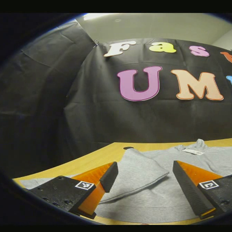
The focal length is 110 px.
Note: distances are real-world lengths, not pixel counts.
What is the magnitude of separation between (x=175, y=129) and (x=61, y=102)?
2.599 ft

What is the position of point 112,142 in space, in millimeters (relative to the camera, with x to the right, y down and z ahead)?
(-26, 192, 700)

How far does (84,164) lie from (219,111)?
2.557ft

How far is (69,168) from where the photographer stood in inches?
11.09

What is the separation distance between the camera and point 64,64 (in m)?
0.663

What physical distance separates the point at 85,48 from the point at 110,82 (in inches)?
18.67

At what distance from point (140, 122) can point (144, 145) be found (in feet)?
0.514

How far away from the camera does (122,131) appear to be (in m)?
0.673

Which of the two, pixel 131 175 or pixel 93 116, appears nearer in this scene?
pixel 131 175

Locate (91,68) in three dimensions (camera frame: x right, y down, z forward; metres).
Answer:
(-0.210, -0.406, 0.777)

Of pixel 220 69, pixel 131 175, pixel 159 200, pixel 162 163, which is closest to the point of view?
pixel 159 200

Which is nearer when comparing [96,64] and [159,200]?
[159,200]

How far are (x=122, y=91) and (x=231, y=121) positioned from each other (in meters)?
0.765

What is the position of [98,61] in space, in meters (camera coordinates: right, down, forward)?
(-0.160, -0.469, 0.764)

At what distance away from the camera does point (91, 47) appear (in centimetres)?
81.3

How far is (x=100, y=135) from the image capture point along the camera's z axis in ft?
2.361

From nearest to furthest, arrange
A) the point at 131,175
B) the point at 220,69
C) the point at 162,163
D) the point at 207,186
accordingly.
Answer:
the point at 207,186 < the point at 131,175 < the point at 162,163 < the point at 220,69

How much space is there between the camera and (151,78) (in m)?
0.612

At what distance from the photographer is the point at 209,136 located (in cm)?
48.0

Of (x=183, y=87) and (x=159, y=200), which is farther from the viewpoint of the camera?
(x=183, y=87)

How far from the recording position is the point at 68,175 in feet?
0.738

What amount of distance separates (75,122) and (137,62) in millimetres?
627

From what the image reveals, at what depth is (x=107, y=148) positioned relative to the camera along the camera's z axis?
57.2cm
